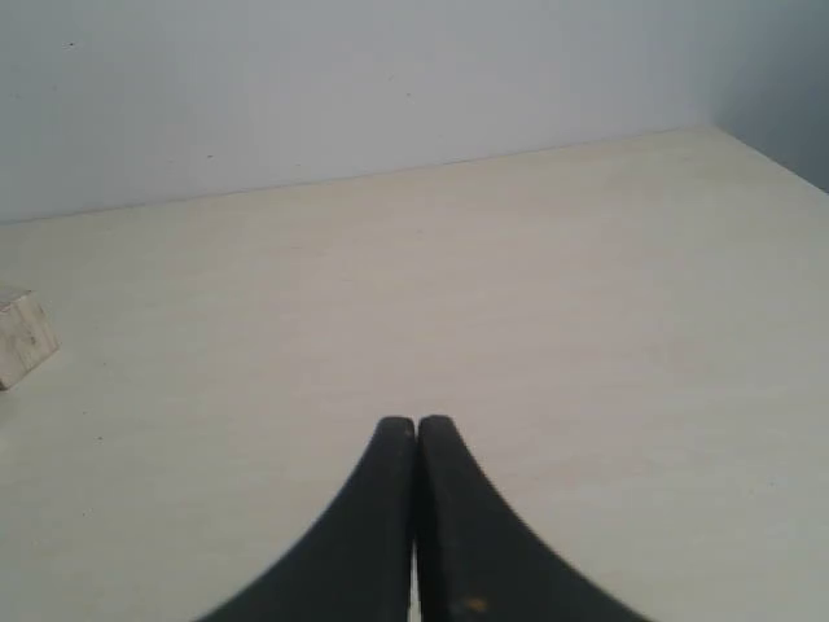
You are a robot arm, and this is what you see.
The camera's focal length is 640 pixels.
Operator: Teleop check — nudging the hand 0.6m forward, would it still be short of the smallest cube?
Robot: No
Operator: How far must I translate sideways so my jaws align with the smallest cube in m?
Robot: Left 0.26m
